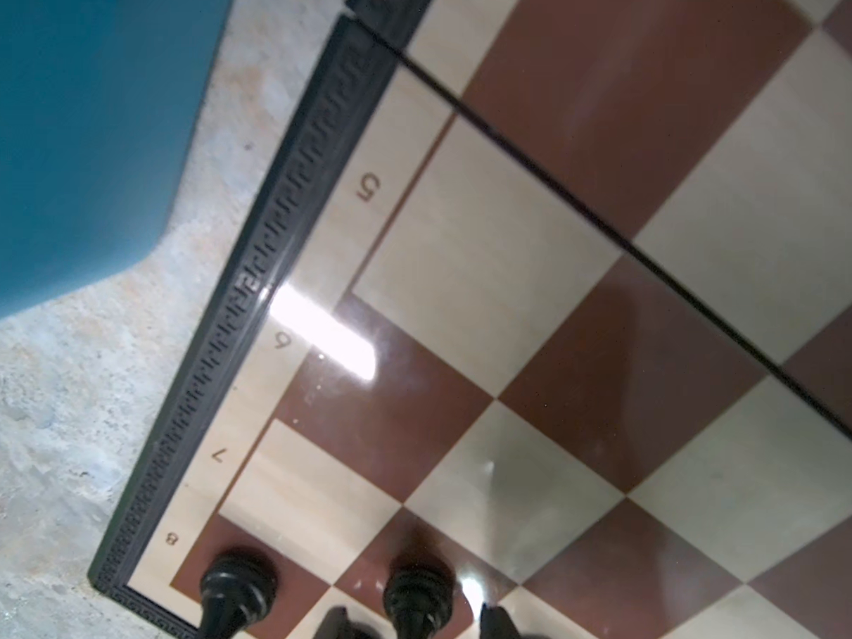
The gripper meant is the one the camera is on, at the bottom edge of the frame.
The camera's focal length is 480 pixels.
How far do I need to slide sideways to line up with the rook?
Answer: Left by 1.6 inches.
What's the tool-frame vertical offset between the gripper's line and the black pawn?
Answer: Down by 0.2 inches.
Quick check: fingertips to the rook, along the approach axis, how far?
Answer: ~0.5 inches.
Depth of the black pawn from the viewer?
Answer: ~3.9 inches.
